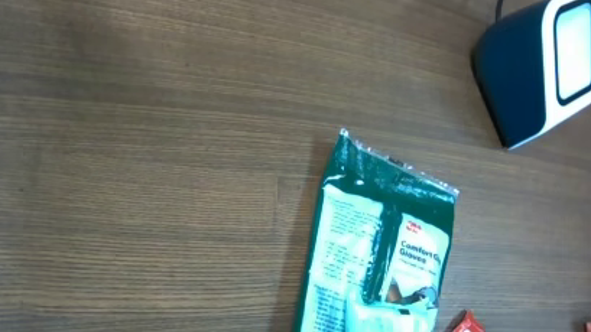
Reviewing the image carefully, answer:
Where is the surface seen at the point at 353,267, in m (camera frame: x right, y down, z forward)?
(0.042, 0.076, 0.351)

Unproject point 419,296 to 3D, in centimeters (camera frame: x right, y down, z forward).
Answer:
(9.8, 10.4, 37.6)

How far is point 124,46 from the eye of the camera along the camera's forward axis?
31.7cm

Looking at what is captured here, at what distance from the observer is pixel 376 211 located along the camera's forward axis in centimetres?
37.2

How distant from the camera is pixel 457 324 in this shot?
407mm

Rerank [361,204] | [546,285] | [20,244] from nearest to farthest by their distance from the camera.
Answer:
[20,244]
[361,204]
[546,285]

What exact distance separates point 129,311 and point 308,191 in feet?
0.52

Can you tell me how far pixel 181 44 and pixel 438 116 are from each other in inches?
9.57

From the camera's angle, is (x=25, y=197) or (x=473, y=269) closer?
(x=25, y=197)

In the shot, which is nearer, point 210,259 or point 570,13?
point 210,259

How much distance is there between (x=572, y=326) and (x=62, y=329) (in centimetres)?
47.4

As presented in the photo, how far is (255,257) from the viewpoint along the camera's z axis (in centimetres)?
33.0

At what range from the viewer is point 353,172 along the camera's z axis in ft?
1.22

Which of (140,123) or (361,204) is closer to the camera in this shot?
(140,123)

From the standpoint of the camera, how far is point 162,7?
1.104 ft

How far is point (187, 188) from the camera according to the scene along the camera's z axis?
0.32 m

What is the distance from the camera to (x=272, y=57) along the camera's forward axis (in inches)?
14.69

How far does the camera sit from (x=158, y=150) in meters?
0.31

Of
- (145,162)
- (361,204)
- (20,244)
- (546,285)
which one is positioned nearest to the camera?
(20,244)

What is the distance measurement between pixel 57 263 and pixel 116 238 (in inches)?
1.48

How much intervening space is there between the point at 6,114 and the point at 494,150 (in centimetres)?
42.1

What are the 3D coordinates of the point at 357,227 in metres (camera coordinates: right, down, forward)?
(0.046, 0.047, 0.360)

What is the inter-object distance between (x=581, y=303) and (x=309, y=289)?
33.1 cm
